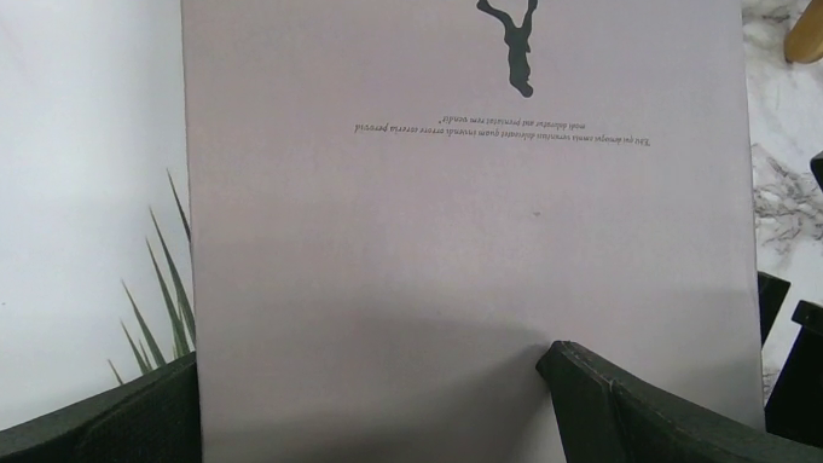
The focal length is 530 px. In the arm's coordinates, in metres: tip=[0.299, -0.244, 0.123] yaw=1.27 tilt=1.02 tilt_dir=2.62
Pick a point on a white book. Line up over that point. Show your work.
White book: pixel (471, 155)
Going straight down, the gripper lands at: (388, 353)
Error right in the picture ≈ 0.018 m
Error up in the picture ≈ 0.055 m
Picture right, in the arm's axes = (cos(yaw), sin(yaw)) = (cos(1.27), sin(1.27)) = (0.296, 0.955)
Picture up, in the arm's axes = (-sin(yaw), cos(yaw)) = (-0.955, 0.296)
Move = error right × picture right + error up × picture up = 0.018 × (0.296, 0.955) + 0.055 × (-0.955, 0.296) = (-0.047, 0.033) m
Goal = tip + move = (0.299, -0.244) + (-0.047, 0.033) = (0.252, -0.211) m
Length of the move = √((-0.047)² + 0.033²) = 0.057 m
Lined up to begin with (within 0.02 m)? 0.057 ≥ 0.02, so no
